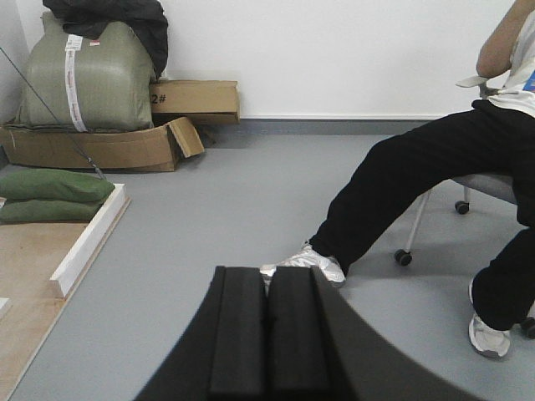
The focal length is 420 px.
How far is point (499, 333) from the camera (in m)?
1.178
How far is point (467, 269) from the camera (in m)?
1.507
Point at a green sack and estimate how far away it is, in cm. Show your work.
Location: (32, 183)
Opposite edges: (56, 199), (57, 170)
Span in the image = √((57 - 56)² + (199 - 170)²) = 29 px
Actual span ≈ 12.4 cm
Depth = focal length × actual span / span in the image = 420 × 12.4 / 29 = 179.6 cm
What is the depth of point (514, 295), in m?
1.107
